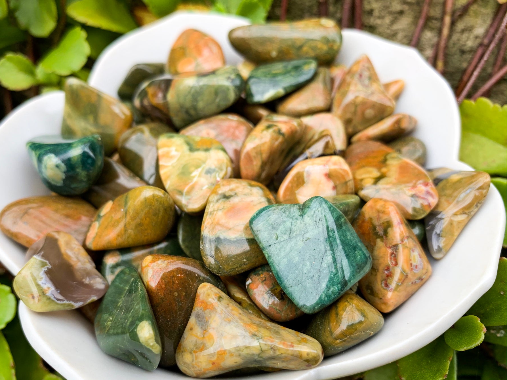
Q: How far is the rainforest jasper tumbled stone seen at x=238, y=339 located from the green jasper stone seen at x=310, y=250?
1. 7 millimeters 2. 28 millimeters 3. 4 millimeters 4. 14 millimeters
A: 2
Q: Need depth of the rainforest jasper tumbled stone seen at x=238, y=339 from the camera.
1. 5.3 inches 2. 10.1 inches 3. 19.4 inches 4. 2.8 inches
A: 1
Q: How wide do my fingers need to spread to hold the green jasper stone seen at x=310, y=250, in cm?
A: 2.3 centimeters
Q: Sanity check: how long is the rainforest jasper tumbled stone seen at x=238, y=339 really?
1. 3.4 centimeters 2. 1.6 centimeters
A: 1
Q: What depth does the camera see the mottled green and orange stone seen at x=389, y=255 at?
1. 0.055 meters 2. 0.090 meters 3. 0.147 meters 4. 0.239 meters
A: 3
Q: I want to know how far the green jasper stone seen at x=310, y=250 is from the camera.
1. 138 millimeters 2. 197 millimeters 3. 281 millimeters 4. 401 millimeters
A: 1
